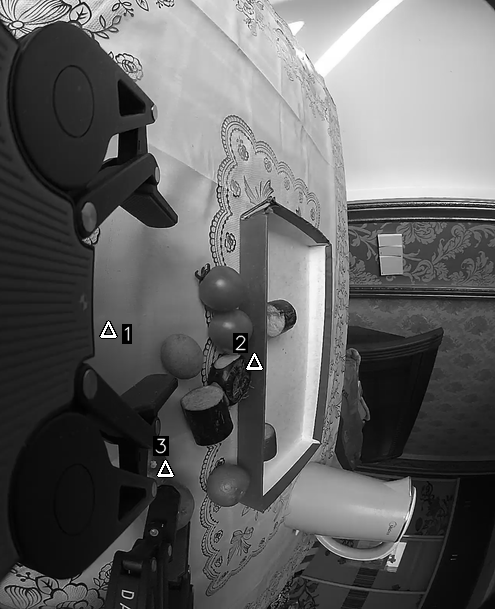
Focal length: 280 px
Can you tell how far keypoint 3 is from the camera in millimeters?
163

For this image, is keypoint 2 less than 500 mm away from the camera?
yes

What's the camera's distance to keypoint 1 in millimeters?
149

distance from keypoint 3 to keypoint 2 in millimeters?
118

